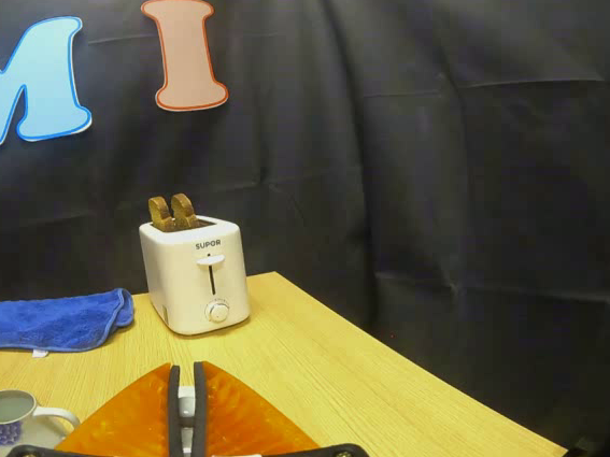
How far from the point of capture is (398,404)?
301mm

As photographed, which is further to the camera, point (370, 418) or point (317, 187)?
point (317, 187)

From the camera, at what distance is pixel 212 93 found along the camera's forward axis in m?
0.694

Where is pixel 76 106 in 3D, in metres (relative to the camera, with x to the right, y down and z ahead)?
(-0.439, -0.288, 0.539)

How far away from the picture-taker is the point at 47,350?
372mm

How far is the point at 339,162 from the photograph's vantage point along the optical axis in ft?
2.323

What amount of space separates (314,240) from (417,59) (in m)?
0.488

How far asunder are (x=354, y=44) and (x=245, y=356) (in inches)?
27.60

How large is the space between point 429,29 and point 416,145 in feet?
0.917

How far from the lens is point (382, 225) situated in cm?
67.2

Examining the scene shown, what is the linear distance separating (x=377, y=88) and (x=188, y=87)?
404mm

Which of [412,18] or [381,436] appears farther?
[412,18]

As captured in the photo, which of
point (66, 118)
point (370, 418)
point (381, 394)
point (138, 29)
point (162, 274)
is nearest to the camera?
point (370, 418)

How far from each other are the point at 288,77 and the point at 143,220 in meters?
0.499

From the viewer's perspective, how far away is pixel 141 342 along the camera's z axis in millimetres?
445

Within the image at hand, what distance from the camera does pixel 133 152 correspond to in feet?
2.042

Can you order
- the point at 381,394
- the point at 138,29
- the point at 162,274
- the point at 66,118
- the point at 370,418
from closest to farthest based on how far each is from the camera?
the point at 370,418 → the point at 381,394 → the point at 162,274 → the point at 66,118 → the point at 138,29

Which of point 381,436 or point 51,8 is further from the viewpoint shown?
point 51,8

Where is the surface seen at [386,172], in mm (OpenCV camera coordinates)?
(165, -118, 654)

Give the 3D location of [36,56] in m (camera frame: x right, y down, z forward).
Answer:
(-0.523, -0.429, 0.470)

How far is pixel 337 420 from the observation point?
0.934 feet

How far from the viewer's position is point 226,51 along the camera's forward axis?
2.293ft

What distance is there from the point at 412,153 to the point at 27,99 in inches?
30.61
